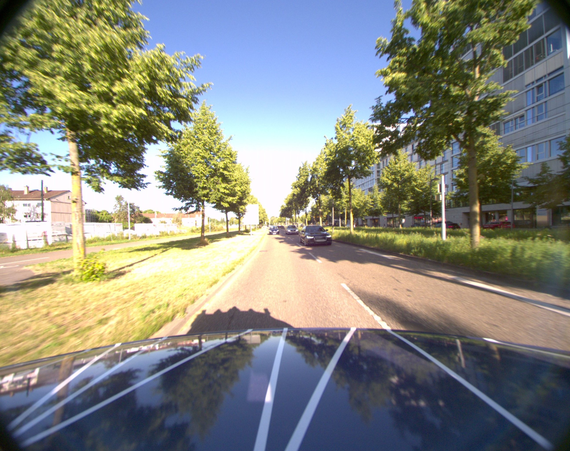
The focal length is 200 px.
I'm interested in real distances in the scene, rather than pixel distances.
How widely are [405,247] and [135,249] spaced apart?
17.3m

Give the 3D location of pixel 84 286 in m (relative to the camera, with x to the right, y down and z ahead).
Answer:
(-5.48, 1.58, 5.43)

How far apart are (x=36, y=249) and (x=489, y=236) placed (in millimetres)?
32135

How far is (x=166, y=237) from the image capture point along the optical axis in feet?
96.1

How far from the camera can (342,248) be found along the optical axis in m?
12.7

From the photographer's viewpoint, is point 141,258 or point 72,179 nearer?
point 72,179

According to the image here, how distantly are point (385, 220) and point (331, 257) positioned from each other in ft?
242

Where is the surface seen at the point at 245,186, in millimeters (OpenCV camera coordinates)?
(-4906, -4885, 23986)

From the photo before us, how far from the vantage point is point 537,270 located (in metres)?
4.58

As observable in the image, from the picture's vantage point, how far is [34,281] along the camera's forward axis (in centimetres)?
650

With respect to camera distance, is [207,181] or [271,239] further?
[271,239]

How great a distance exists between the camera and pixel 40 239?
1503 cm

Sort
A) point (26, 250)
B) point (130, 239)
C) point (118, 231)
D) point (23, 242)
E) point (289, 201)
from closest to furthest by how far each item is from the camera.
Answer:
point (26, 250) < point (23, 242) < point (130, 239) < point (118, 231) < point (289, 201)

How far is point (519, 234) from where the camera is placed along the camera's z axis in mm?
12804

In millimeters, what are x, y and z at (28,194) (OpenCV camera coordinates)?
(-66790, -8679, 51954)

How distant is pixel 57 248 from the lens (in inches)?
601

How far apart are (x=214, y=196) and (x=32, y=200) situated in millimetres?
67408

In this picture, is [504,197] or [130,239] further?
[504,197]

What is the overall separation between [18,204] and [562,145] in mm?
88514

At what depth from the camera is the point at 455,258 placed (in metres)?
6.01

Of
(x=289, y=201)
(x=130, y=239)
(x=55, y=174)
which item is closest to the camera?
(x=55, y=174)

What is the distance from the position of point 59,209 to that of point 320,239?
72824 millimetres

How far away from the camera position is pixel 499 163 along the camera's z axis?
1501 cm
